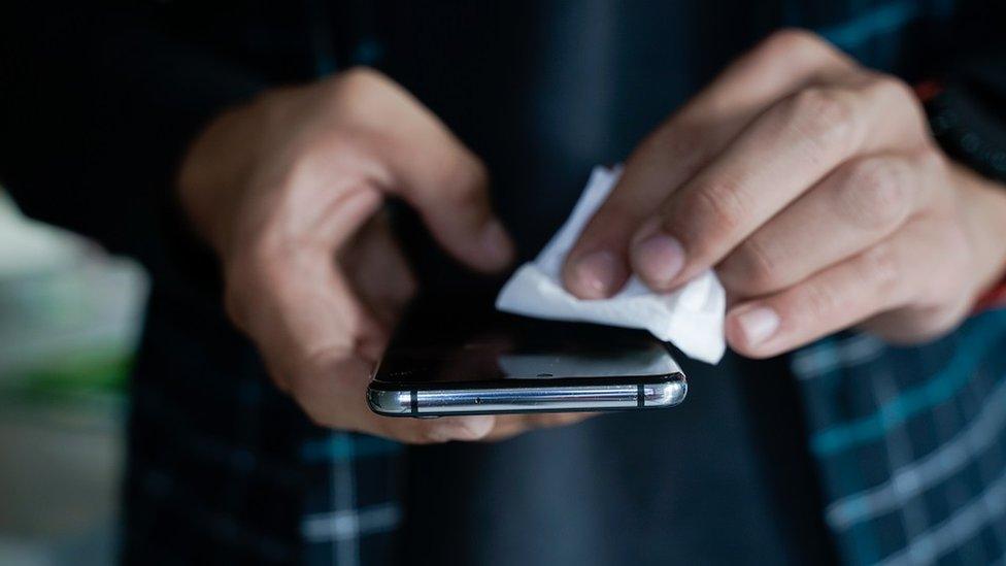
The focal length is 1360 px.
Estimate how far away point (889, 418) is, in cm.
43.7
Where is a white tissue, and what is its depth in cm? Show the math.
Position in the image: (630, 303)
Edge pixels: (525, 264), (723, 330)
Size in the image = √((723 - 525)² + (330 - 264)²) = 209 px
Physical size ≈ 5.4 cm
Distance from the camera = focal length · physical size / size in the image = 1360 · 5.4 / 209 = 35.1 cm
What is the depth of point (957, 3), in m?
0.45
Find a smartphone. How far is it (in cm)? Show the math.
Position in the image: (518, 364)
Edge pixels: (382, 361), (682, 373)
Size in the image = √((682 - 382)² + (373 - 361)²) = 300 px
Physical size ≈ 7.0 cm
Distance from the camera = focal length · physical size / size in the image = 1360 · 7.0 / 300 = 31.7 cm
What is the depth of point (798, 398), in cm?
42.1
